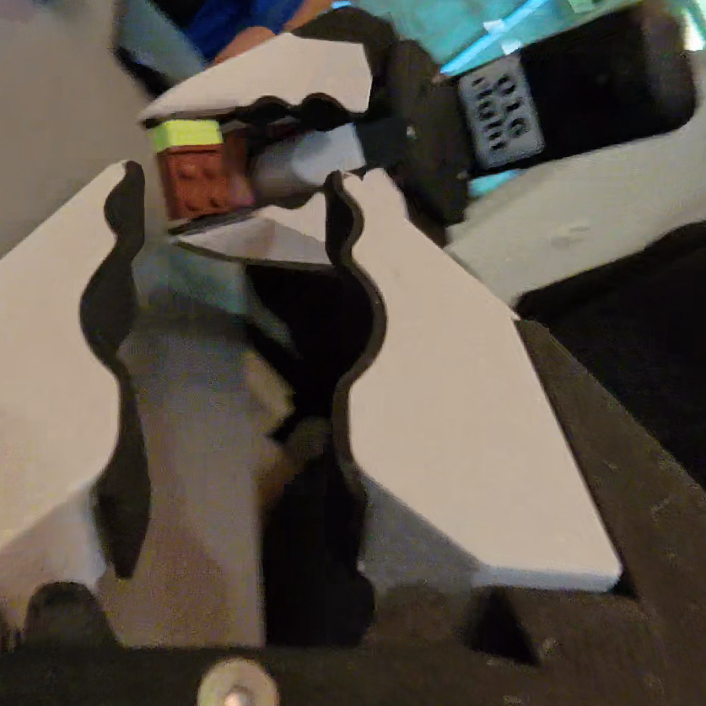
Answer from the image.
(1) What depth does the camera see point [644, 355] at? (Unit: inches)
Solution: Approximately 12.8in.
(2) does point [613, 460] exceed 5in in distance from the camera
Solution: No
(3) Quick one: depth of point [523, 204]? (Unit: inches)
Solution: That's 125.7in.
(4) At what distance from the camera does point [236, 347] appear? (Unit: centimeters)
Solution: Point [236, 347] sits about 33.0cm away.
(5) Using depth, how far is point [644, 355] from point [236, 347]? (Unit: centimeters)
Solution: Close to 18.2cm.
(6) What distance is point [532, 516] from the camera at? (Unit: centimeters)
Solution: Somewhere near 7.5cm.
